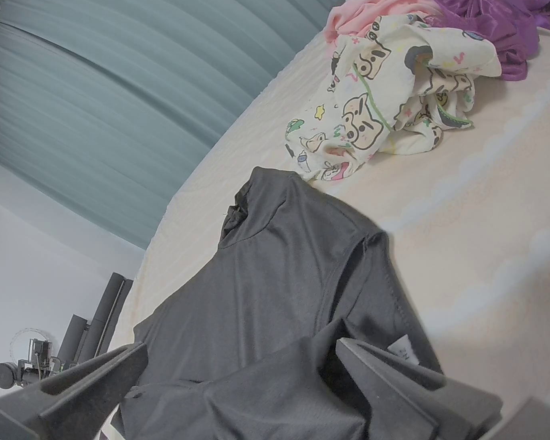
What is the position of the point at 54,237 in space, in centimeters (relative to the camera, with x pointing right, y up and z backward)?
(-239.0, -12.4, -148.5)

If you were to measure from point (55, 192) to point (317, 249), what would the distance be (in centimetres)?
281.3

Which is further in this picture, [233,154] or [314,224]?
[233,154]

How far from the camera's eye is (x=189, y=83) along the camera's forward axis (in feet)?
3.979

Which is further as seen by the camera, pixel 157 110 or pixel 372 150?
pixel 157 110

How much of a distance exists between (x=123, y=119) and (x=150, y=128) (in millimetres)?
248

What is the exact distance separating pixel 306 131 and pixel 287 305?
211mm

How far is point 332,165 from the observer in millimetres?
232

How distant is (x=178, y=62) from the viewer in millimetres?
1106

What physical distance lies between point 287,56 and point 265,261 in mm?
1445

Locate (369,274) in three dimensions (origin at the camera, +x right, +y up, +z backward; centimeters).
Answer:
(7.1, -3.9, -14.8)

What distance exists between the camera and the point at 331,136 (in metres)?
0.212

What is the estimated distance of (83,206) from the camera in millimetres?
1723

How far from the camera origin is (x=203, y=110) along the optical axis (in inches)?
53.14

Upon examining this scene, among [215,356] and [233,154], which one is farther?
[233,154]

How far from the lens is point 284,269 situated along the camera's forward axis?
0.212 metres

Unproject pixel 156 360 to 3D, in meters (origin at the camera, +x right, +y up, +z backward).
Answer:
(-0.220, -0.271, -0.301)

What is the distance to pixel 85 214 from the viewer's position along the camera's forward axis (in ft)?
5.908

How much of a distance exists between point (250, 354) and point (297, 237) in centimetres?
12.8

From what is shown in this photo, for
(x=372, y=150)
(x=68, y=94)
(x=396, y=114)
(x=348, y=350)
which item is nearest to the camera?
(x=348, y=350)

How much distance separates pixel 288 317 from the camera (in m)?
0.174

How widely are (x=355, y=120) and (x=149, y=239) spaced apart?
101.88 inches

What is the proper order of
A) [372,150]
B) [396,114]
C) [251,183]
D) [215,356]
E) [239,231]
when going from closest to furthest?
[396,114]
[372,150]
[215,356]
[239,231]
[251,183]
